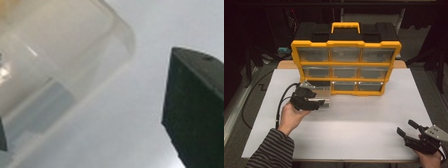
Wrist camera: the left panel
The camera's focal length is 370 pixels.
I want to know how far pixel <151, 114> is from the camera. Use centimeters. 24.2 cm or so.
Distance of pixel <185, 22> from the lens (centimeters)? 27.9 cm from the camera.
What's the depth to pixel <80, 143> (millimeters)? The depth is 224 mm.
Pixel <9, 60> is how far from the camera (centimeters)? About 23.9 cm from the camera.
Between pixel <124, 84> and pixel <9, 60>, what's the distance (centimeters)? Just about 7.8 cm.
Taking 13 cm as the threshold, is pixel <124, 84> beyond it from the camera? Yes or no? Yes
